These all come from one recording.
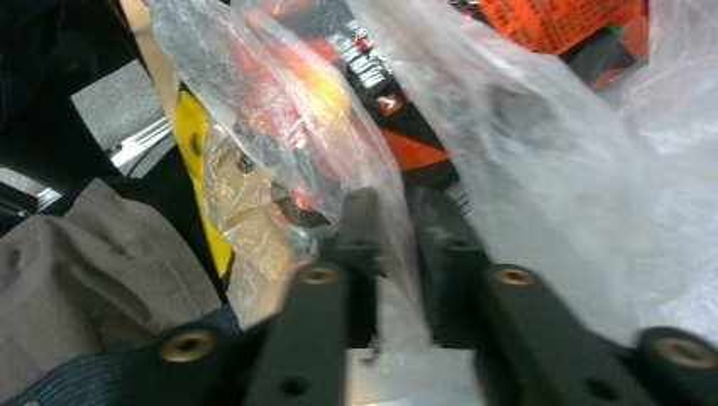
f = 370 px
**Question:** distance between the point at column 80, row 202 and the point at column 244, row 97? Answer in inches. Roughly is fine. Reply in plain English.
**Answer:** As the crow flies, the point at column 80, row 202 to the point at column 244, row 97 is 11 in.

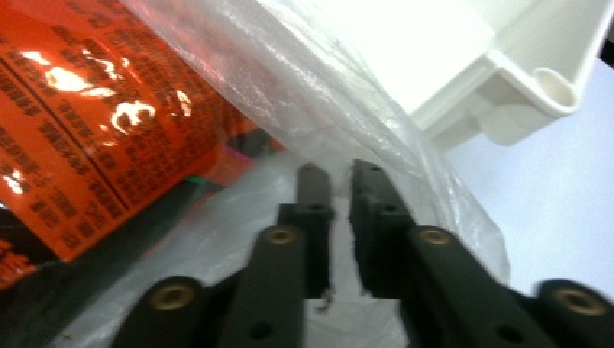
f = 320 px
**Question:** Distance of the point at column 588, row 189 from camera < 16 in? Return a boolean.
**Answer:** true

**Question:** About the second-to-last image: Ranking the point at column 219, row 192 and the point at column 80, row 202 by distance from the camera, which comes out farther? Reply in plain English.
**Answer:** Checking the point at column 219, row 192 against the point at column 80, row 202, the farther from the camera turns out to be the point at column 80, row 202.

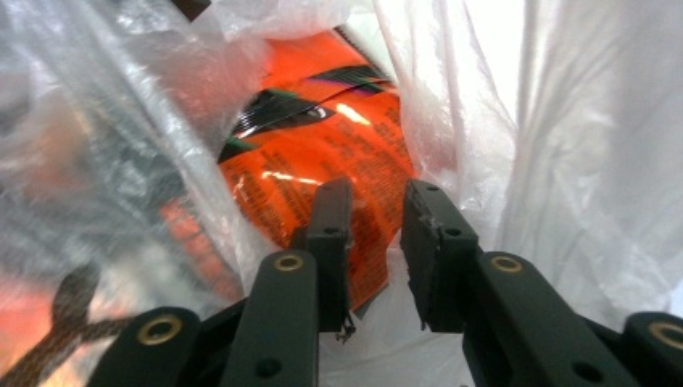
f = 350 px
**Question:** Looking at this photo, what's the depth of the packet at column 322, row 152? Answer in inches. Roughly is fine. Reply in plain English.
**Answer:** The packet at column 322, row 152 is at a depth of 5 in.

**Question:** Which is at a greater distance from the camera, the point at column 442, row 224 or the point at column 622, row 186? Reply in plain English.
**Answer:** Of the point at column 442, row 224 and the point at column 622, row 186, the one farther from the camera is the point at column 622, row 186.

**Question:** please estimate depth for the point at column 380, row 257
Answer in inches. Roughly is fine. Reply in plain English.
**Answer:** From the lens, the point at column 380, row 257 is about 4 in away.

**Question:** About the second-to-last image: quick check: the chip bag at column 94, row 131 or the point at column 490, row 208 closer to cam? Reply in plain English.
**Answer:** Of the two, the chip bag at column 94, row 131 and the point at column 490, row 208, the one nearest the camera is the chip bag at column 94, row 131.

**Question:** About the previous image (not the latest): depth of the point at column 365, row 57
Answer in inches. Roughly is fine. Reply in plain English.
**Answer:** Seen from the camera, the point at column 365, row 57 lies at a depth of 8 in.

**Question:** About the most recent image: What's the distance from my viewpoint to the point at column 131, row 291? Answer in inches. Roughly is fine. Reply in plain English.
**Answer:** The camera sees the point at column 131, row 291 at a depth of 4 in.

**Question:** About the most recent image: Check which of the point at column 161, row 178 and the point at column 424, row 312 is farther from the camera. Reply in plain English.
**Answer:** From the camera's viewpoint, the farther of the point at column 161, row 178 and the point at column 424, row 312 is the point at column 161, row 178.

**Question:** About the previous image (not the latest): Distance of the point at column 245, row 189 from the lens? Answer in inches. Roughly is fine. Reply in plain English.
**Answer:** The photo places the point at column 245, row 189 at a depth of 5 in.

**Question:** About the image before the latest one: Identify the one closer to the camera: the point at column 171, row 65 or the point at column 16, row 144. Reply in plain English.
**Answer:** Between the point at column 171, row 65 and the point at column 16, row 144, the one that comes first in depth is the point at column 16, row 144.

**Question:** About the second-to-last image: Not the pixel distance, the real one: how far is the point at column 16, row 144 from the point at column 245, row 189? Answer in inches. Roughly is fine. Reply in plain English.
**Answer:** distance from the point at column 16, row 144 to the point at column 245, row 189 is roughly 3 in

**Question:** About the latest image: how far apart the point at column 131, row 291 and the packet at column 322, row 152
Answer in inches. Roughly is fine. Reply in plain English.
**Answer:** The estimated distance from the packet at column 322, row 152 to the point at column 131, row 291 is 3 in.

